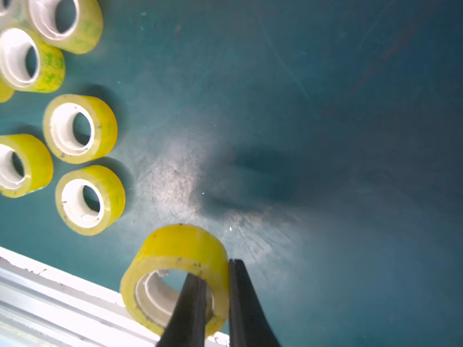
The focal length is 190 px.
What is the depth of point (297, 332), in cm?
15.4
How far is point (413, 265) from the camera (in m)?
0.13
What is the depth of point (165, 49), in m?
0.13
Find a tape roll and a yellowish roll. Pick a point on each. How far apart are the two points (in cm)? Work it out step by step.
Tape roll: pixel (15, 184), depth ≈ 15.4 cm
Yellowish roll: pixel (88, 222), depth ≈ 14.9 cm
Difference across the image ≈ 6.7 cm
Depth difference = 15.4 - 14.9 = 0.5 cm
Distance = √(difference across the image² + depth difference²) = √(6.7² + 0.5²) = 6.7 cm
